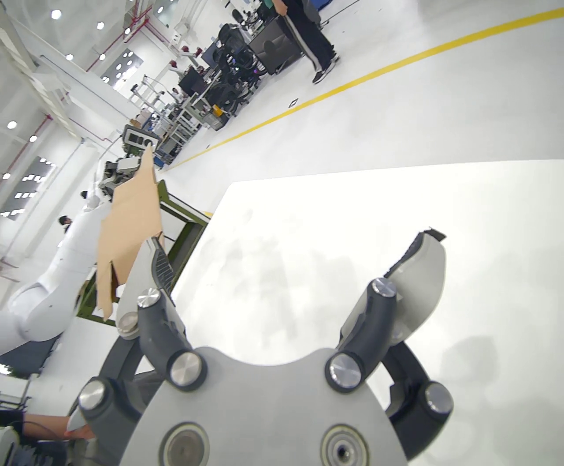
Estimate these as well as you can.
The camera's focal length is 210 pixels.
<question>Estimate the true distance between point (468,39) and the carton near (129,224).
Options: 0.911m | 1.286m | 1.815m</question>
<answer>1.815m</answer>
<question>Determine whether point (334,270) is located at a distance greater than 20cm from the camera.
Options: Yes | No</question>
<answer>Yes</answer>
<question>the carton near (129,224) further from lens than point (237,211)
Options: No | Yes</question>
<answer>No</answer>
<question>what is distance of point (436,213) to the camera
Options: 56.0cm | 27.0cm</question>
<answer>27.0cm</answer>
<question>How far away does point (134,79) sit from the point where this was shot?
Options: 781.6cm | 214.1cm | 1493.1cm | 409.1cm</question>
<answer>409.1cm</answer>
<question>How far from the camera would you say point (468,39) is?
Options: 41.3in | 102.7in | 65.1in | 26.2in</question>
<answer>41.3in</answer>
